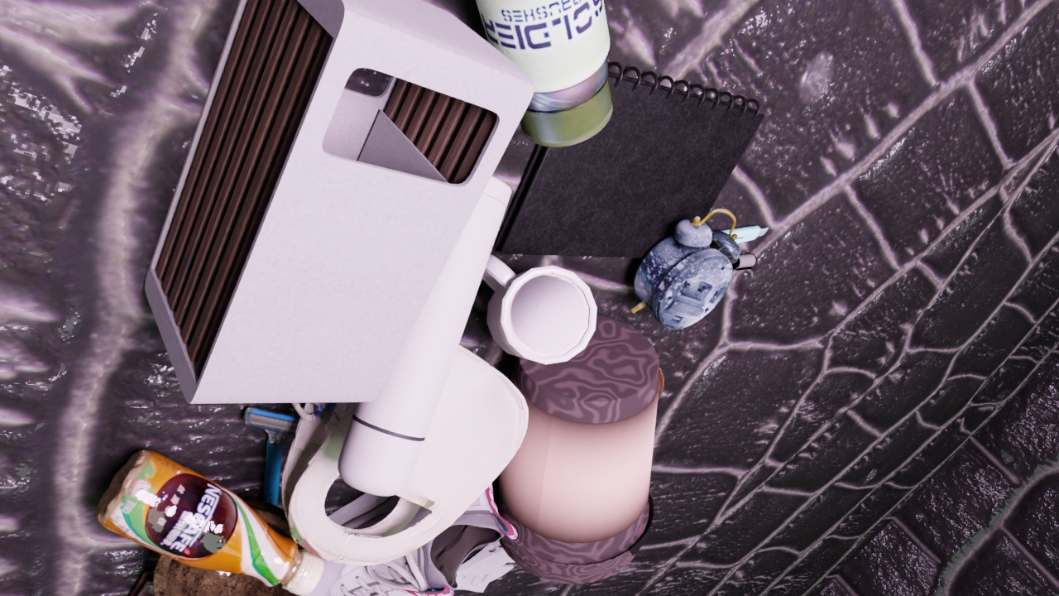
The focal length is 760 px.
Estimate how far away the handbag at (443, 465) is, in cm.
62.5
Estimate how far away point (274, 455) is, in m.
0.620
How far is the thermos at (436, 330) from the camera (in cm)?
51.6
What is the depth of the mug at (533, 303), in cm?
61.7
